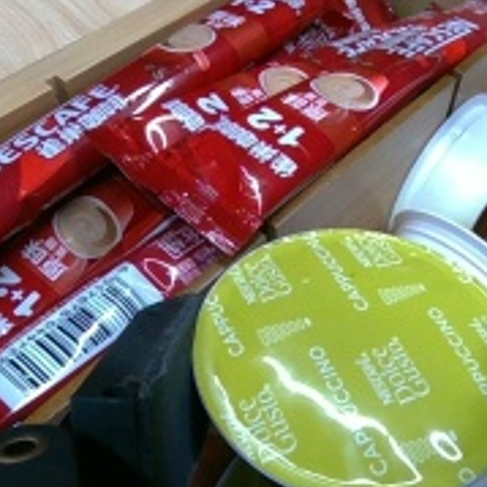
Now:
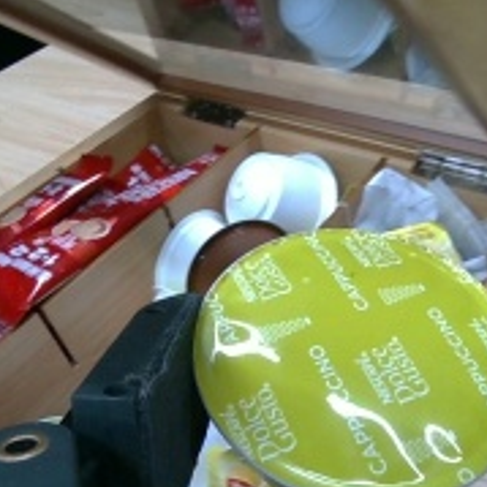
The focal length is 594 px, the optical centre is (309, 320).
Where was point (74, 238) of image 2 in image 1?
[323, 102]
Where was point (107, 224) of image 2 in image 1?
[373, 87]
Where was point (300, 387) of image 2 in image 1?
moved
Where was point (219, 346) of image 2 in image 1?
moved
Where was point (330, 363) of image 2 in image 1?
moved
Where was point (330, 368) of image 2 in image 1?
moved
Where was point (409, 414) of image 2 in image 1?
moved
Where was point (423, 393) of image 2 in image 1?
moved
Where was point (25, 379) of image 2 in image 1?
hidden
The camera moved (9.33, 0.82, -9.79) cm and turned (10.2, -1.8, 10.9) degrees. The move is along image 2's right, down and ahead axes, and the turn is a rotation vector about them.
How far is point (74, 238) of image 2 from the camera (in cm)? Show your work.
Match in image 1: (323, 102)
Lens distortion: small
Corrected for the turn = (323, 102) rotated by (-10.2, 1.8, -10.9) degrees = (311, 215)
Disparity in x = 311 − 74 = 237 px
Pixels from centre = 311 − 309 = 2 px
Depth = (focal length × move right − pixels from centre × move ahead) ÷ disparity = (594 × 9.33 − 2 × (-9.79)) ÷ 237 = (5542.02 − (-19.58)) ÷ 237 = 5561.6 ÷ 237 = 23.5 cm
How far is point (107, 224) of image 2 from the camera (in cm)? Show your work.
Match in image 1: (373, 87)
Lens distortion: small
Corrected for the turn = (373, 87) rotated by (-10.2, 1.8, -10.9) degrees = (355, 192)
Disparity in x = 355 − 107 = 248 px
Pixels from centre = 355 − 309 = 46 px
Depth = (focal length × move right − pixels from centre × move ahead) ÷ disparity = (594 × 9.33 − 46 × (-9.79)) ÷ 248 = (5542.02 − (-450.34)) ÷ 248 = 5992.36 ÷ 248 = 24.2 cm
